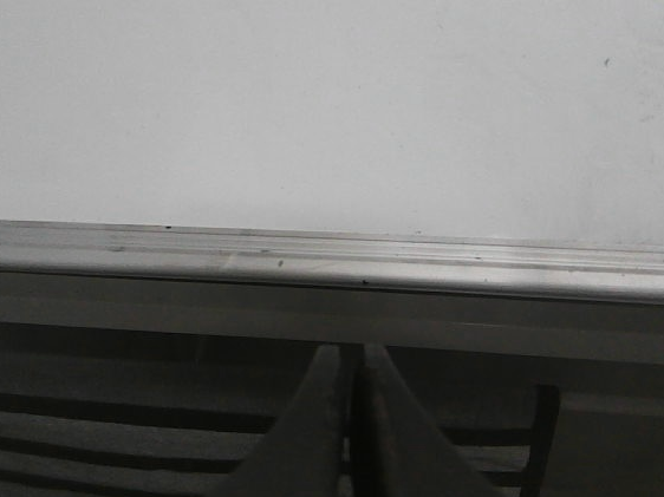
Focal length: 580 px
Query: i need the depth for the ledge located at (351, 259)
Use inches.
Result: 8.9in.
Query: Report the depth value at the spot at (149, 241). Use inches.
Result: 9.4in.
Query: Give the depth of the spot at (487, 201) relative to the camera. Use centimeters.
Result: 21.7cm.
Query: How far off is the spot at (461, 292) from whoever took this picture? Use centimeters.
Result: 21.5cm.
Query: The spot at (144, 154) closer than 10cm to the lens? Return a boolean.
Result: False
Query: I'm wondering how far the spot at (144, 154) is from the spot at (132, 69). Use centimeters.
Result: 3.5cm.
